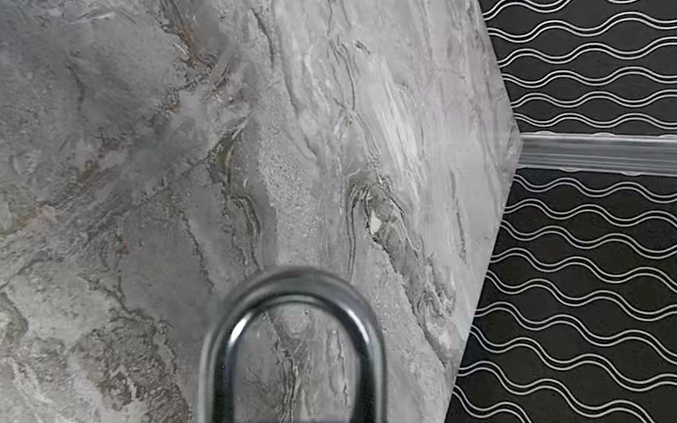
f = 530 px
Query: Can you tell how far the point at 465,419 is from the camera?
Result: 712 millimeters
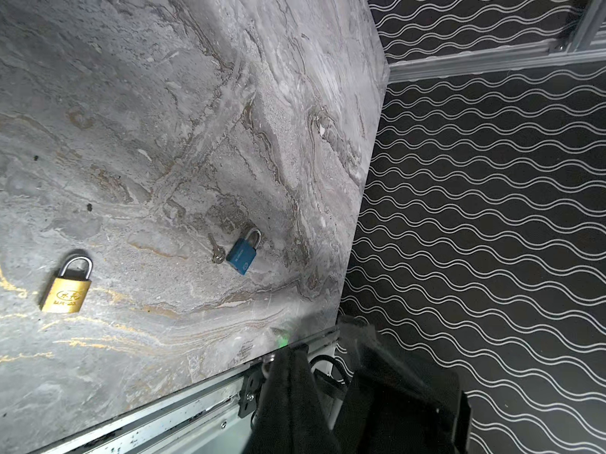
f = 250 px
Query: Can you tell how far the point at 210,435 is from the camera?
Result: 370 millimeters
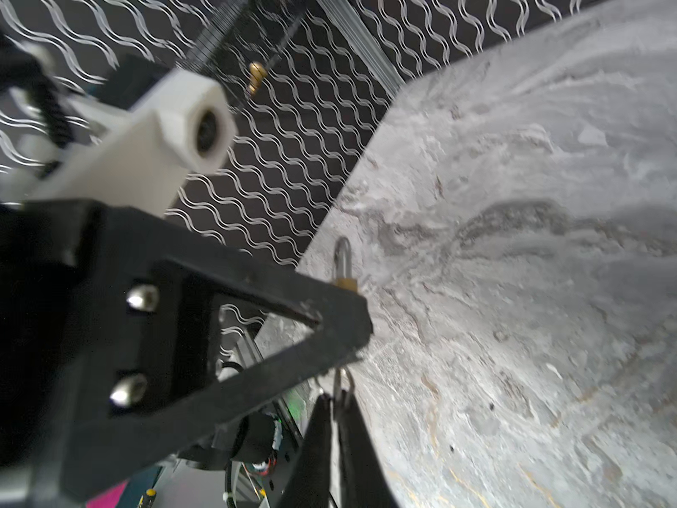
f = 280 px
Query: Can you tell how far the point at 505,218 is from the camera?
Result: 347 millimeters
